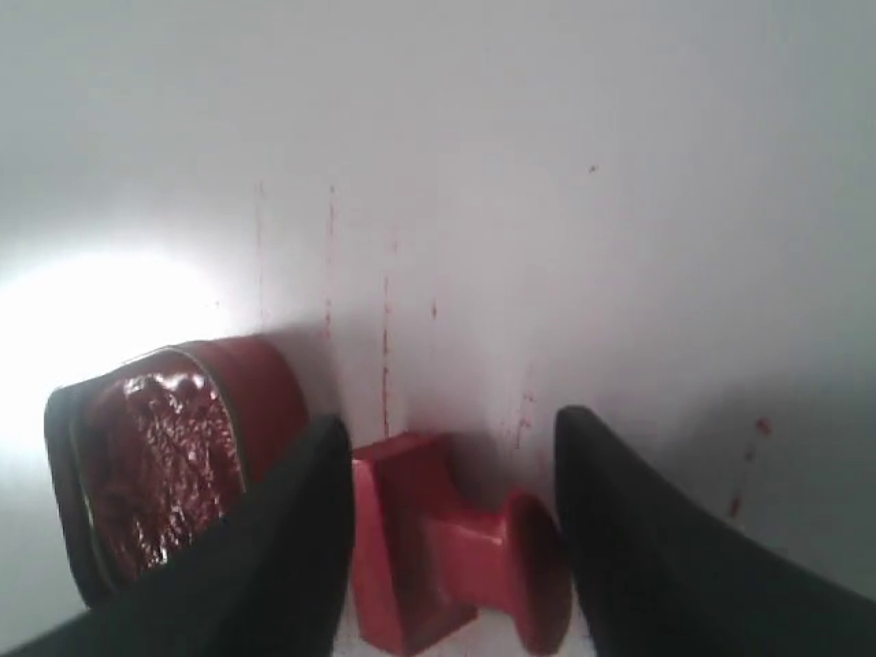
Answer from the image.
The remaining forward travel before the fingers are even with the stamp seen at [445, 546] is 0.006 meters.
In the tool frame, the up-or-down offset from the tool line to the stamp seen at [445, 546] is 0.018 meters down.
